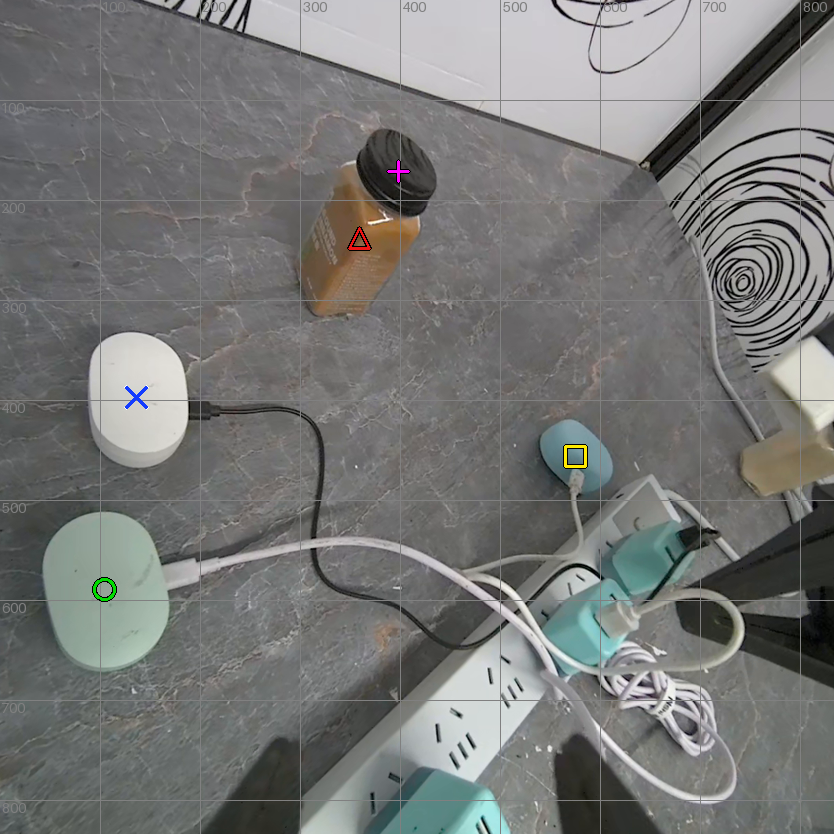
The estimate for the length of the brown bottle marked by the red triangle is 11 cm.
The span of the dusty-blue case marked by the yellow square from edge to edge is 4 cm.
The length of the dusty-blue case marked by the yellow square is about 6 cm.
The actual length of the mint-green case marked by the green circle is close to 6 cm.
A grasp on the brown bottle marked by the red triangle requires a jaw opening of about 5 cm.
